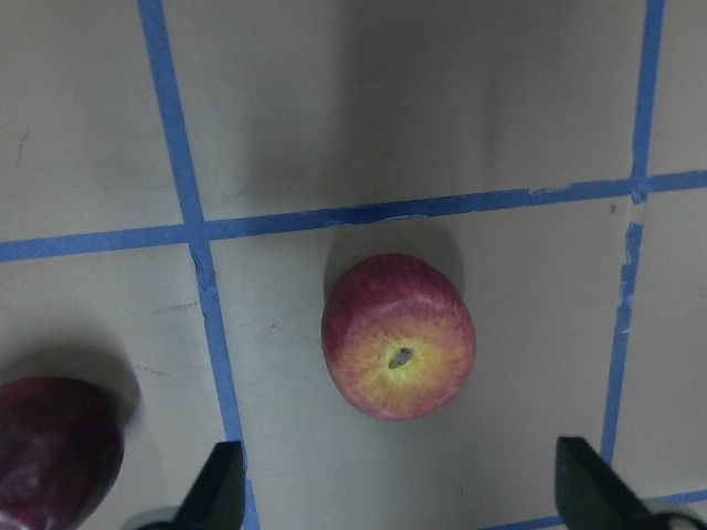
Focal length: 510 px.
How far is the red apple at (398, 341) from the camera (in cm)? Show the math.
Real size: about 7.9 cm
Endpoints: (359, 263), (433, 411)
Size in the image = sqrt((433 - 359)^2 + (411 - 263)^2) = 165 px
Distance from the camera = focal length * real size / size in the image = 510 * 7.9 / 165 = 24.4 cm
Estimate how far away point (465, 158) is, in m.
0.26
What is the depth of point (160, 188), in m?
0.25
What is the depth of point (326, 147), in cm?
25.1
